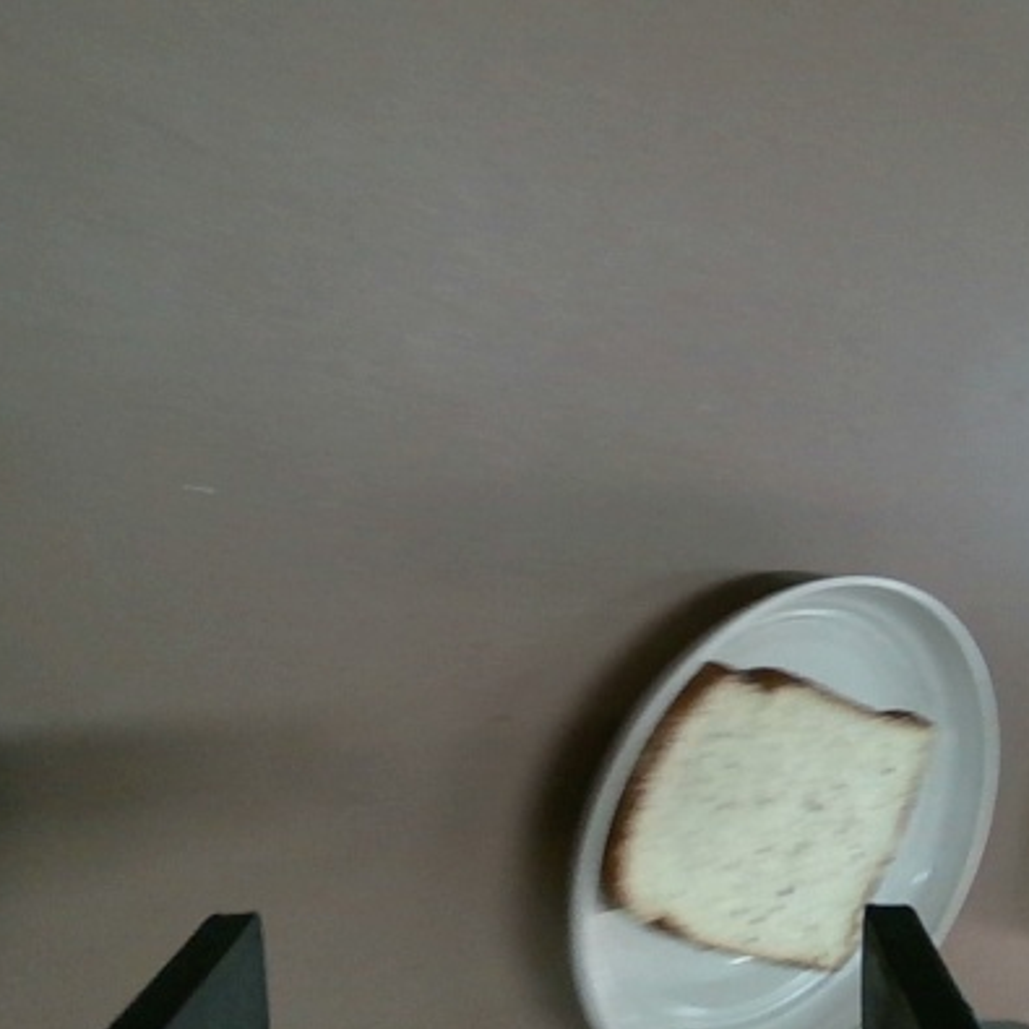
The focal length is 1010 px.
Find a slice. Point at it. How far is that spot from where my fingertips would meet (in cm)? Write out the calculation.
Where the fingertips would meet: pixel (570, 932), depth ≈ 16.4 cm
Slice: pixel (772, 788), depth ≈ 35.7 cm
Ahead = object depth − fingertip depth = 35.7 − 16.4 = 19.3 cm
Right of the fingertips ≈ 5.9 cm
Down from the fingertips ≈ 2.2 cm
Total distance = √(ahead² + right² + down²) = √(19.3² + 5.9² + 2.2²) = 20.3 cm
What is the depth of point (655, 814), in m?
0.330
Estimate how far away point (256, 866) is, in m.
0.276
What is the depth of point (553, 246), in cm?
29.0
